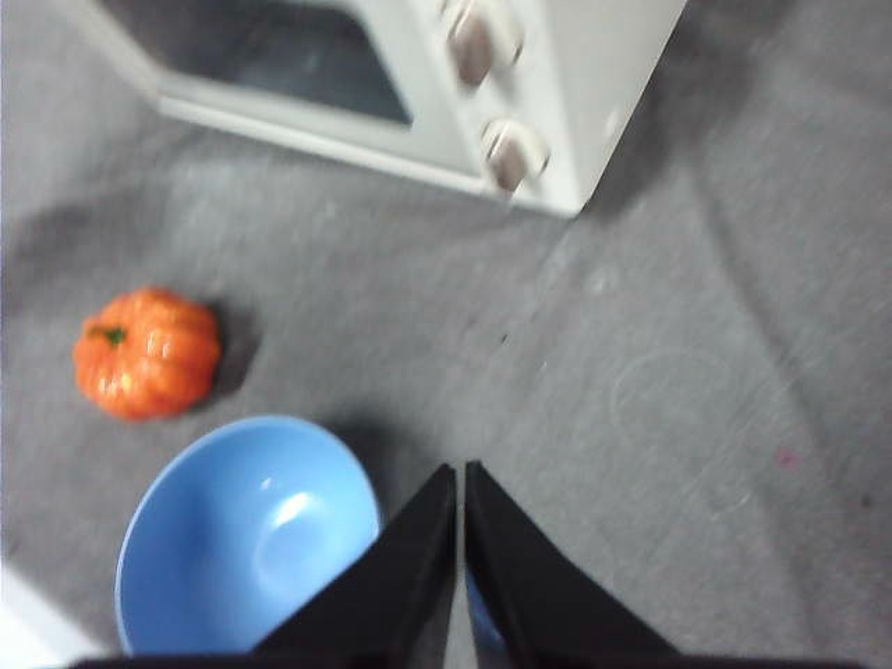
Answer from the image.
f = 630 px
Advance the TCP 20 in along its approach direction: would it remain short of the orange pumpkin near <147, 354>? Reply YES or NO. NO
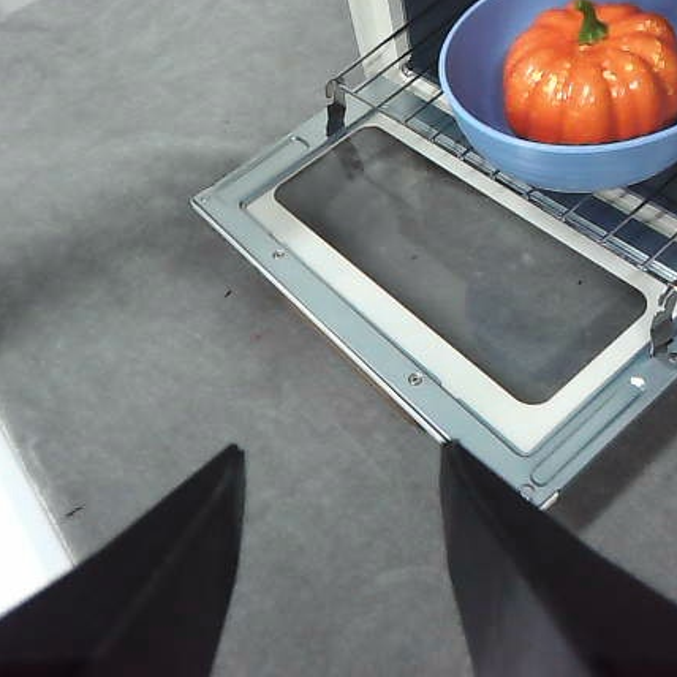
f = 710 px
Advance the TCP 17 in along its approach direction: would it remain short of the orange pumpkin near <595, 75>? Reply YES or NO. NO
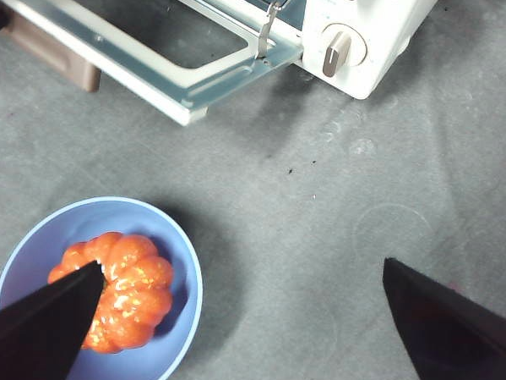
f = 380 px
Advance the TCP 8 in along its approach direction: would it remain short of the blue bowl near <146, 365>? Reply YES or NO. NO
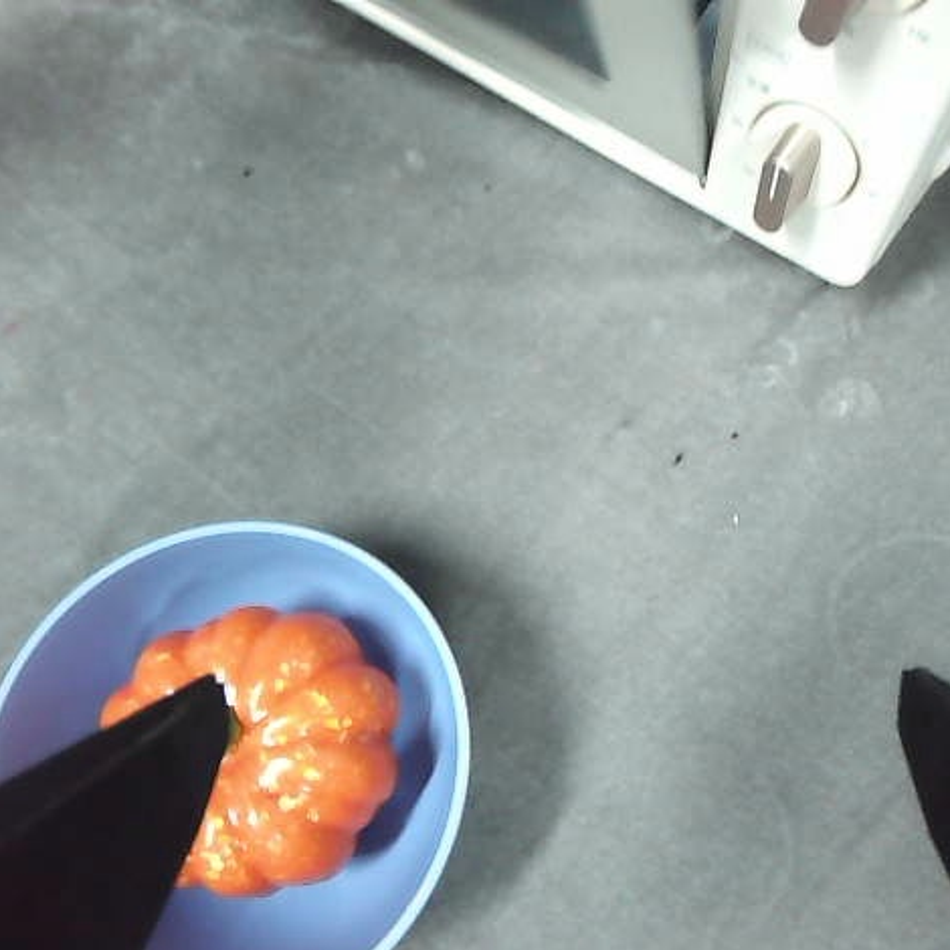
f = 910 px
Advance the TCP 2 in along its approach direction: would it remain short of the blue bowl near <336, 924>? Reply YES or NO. YES
